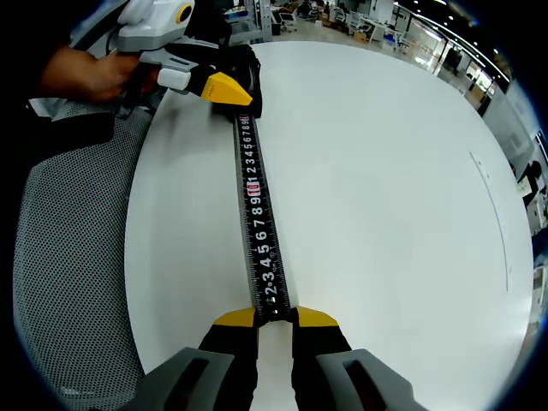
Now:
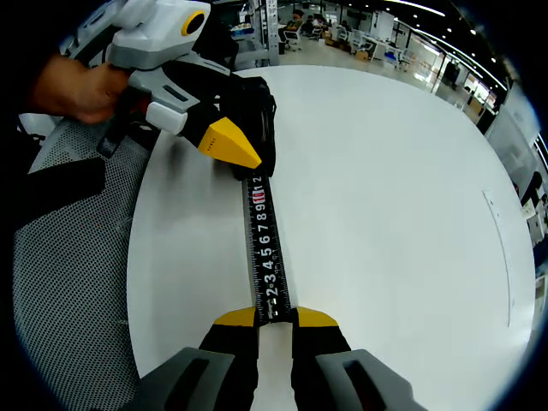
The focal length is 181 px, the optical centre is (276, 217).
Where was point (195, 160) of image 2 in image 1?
[191, 117]
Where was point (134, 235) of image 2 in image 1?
[136, 181]
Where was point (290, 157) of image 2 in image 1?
[276, 109]
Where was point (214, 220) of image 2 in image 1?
[207, 158]
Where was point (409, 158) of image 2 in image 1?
[391, 115]
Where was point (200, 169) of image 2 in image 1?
[196, 122]
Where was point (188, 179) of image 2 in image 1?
[187, 131]
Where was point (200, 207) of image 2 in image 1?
[196, 150]
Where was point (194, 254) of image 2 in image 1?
[188, 186]
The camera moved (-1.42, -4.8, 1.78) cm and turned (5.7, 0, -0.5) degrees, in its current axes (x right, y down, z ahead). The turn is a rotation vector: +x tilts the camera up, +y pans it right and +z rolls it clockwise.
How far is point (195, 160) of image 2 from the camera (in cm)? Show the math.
Match in image 1: (191, 117)
Lens distortion: too large to triangulate
Depth ≈ 19.6 cm
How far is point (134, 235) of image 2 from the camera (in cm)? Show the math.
Match in image 1: (136, 181)
Lens distortion: too large to triangulate
Depth ≈ 15.6 cm
